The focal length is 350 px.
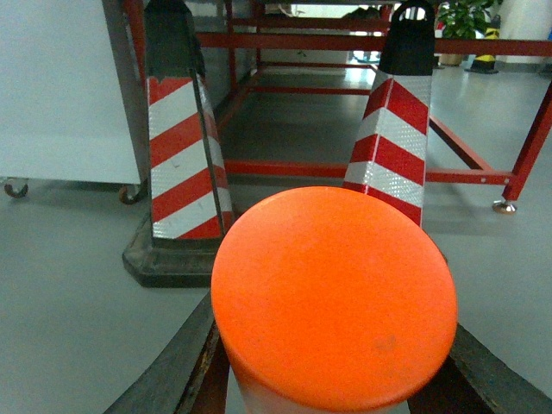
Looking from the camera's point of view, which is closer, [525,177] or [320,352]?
[320,352]

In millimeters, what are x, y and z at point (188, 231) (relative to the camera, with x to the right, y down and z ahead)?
(-245, 41, 916)

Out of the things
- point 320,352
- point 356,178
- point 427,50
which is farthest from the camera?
point 356,178

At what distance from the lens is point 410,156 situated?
33.93 inches

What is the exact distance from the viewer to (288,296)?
62 millimetres

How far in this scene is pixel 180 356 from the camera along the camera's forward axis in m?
0.07

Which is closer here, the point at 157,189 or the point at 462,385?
the point at 462,385

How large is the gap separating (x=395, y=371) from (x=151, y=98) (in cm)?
83.0

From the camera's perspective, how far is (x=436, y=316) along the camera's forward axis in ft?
0.21

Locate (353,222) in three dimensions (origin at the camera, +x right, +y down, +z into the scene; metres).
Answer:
(0.014, 0.001, 0.067)

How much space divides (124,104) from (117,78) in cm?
7.8

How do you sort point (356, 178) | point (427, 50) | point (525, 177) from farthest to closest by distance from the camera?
point (525, 177) → point (356, 178) → point (427, 50)

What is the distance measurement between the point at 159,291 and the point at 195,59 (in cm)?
57.5

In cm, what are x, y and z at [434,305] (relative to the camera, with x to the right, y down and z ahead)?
(2.8, 1.6, 6.3)

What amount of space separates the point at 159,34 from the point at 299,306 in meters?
0.82

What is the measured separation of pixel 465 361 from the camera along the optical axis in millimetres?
67

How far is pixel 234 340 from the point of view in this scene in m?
0.06

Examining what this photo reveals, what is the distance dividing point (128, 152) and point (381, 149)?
0.80 m

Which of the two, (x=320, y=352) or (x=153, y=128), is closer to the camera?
(x=320, y=352)

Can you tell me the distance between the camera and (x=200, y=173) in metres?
0.86

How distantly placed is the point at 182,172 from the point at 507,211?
1160mm

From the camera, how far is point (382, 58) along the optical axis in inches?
32.19

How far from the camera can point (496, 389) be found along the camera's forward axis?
0.200ft
